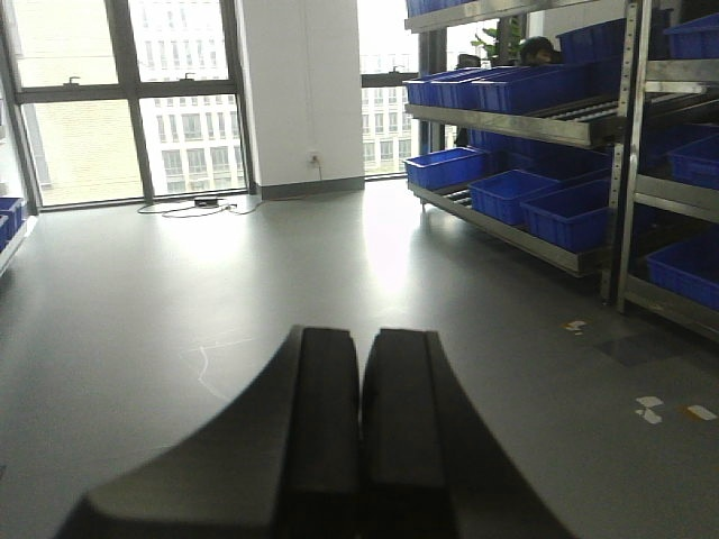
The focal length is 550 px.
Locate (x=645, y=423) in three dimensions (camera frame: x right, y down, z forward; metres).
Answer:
(0.822, 0.501, 1.550)

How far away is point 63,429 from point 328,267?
1403 millimetres

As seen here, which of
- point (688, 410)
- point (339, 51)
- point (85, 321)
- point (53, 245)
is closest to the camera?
point (688, 410)

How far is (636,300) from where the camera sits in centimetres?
210.4

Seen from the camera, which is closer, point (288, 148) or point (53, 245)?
point (53, 245)

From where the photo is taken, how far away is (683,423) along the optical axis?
1544 mm

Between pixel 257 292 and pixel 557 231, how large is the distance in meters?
1.31

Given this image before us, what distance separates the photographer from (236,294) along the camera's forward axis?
247.0cm

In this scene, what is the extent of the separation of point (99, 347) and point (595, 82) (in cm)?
240.3

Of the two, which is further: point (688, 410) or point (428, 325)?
point (428, 325)

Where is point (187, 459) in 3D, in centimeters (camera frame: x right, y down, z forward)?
(-2.1, 2.8, 7.2)

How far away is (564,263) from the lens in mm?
2307

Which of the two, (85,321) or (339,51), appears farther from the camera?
(339,51)

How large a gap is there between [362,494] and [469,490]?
0.046ft

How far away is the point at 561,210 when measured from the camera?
2.56 meters

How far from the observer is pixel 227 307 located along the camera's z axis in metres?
2.34

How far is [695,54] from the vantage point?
187.6 centimetres

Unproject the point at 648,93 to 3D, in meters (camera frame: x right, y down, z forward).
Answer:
(1.189, -0.594, 2.217)

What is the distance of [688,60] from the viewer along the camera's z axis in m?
1.83

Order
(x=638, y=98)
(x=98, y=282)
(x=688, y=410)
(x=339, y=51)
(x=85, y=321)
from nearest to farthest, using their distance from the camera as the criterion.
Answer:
(x=688, y=410) < (x=638, y=98) < (x=85, y=321) < (x=98, y=282) < (x=339, y=51)

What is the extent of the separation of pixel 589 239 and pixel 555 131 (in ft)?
1.51

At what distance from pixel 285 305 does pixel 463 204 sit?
1213 millimetres

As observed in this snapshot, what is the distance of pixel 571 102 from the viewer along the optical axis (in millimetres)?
2471
